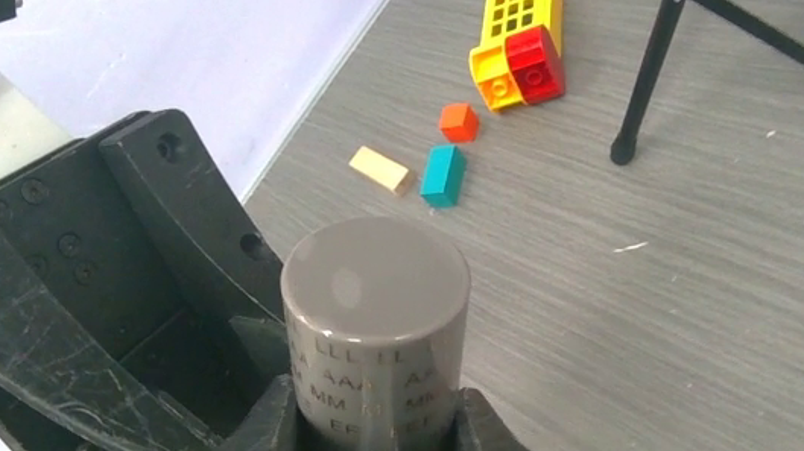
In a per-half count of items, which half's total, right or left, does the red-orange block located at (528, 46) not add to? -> Left
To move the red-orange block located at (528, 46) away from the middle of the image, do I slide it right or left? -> Right
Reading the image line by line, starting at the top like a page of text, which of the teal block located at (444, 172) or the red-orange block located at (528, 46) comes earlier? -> The red-orange block
